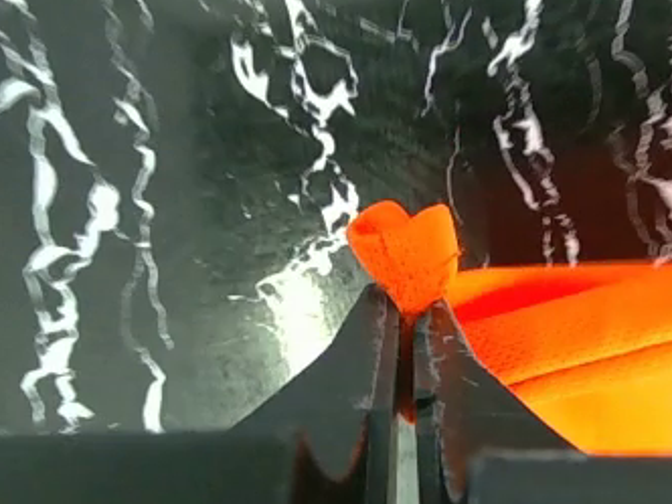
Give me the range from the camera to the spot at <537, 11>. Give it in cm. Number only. 33.4
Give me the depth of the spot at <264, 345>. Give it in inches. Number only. 14.4
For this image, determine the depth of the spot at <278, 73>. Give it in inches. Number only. 13.7
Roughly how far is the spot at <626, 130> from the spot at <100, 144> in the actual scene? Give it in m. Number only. 0.234
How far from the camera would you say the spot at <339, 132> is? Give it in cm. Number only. 35.0
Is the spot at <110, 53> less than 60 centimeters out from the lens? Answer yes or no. Yes.
